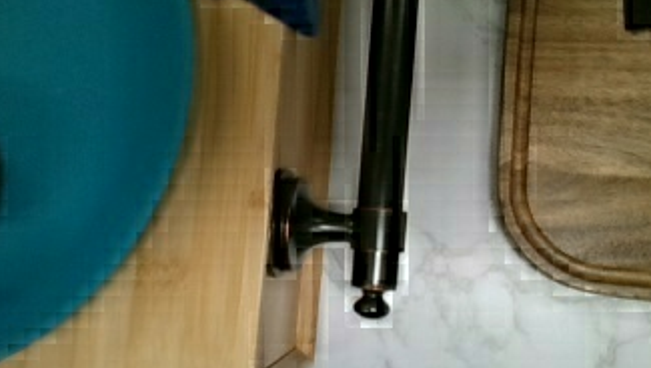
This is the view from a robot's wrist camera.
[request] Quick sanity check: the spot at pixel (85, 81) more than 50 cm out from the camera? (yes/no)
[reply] no
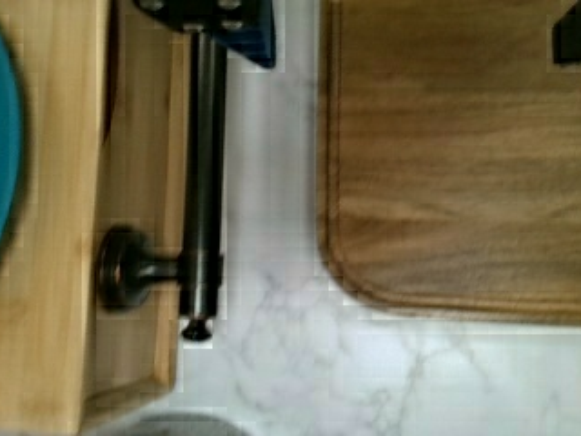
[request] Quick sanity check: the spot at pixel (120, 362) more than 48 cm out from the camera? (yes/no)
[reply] no
